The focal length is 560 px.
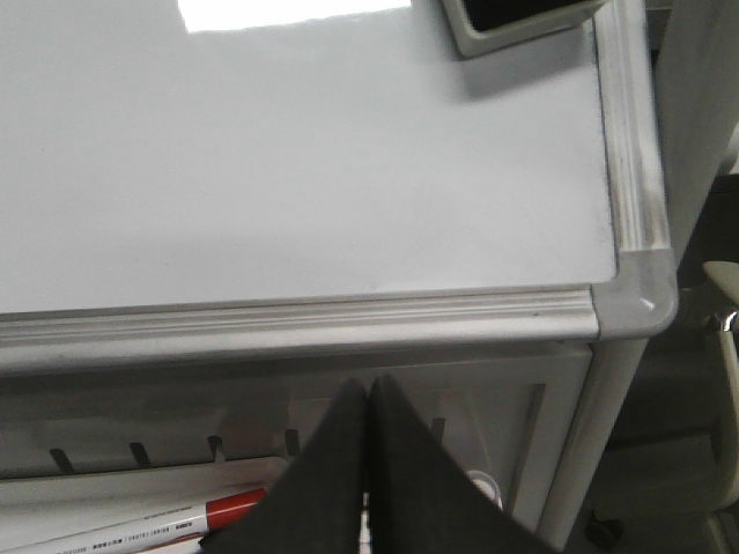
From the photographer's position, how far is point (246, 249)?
20.4cm

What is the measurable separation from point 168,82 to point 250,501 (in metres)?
0.216

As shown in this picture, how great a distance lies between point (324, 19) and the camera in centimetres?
21.0

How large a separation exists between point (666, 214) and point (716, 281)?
0.409m

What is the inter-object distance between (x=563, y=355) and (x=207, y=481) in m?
0.202

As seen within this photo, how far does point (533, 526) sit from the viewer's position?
37.6 cm

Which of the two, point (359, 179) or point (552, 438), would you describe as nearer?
point (359, 179)

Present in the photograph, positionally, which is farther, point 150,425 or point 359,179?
point 150,425

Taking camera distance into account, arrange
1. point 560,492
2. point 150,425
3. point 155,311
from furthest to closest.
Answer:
point 560,492 > point 150,425 > point 155,311

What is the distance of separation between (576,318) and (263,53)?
5.89 inches

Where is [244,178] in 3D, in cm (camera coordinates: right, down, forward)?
(-4.5, -3.6, 20.5)

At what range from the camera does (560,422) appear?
298 millimetres

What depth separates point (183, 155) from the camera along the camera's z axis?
20.5cm

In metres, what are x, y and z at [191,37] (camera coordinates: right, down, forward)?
(-0.065, -0.087, 0.207)

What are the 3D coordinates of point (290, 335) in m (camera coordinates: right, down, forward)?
(-0.028, 0.021, 0.202)

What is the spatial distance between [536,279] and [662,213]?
5.3 cm

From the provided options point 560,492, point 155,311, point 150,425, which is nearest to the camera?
point 155,311

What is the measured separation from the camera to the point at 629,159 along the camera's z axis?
8.28 inches

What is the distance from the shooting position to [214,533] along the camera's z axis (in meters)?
0.301

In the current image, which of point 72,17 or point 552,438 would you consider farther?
point 552,438

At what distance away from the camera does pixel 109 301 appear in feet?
0.655

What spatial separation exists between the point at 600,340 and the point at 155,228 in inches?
6.51

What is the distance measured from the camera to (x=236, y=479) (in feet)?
1.040
